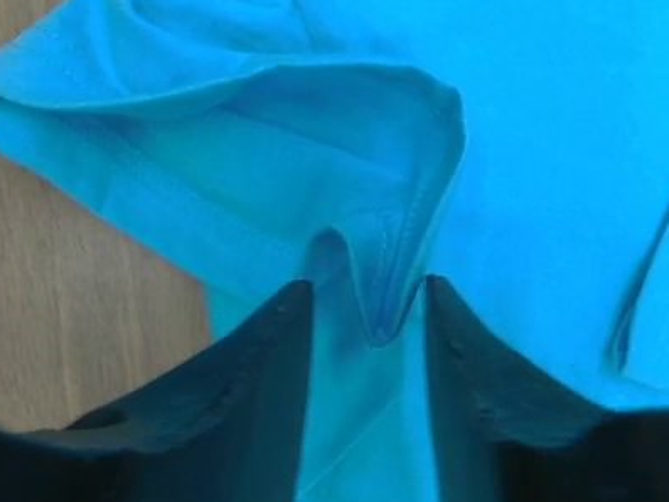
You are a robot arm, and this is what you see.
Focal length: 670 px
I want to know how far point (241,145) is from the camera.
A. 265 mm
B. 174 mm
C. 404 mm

B

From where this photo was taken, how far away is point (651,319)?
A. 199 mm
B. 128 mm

A

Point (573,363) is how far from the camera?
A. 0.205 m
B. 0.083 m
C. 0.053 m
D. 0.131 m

A

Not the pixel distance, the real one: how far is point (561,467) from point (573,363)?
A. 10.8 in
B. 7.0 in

B

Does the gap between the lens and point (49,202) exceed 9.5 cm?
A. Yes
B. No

A

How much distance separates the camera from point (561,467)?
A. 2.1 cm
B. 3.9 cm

B

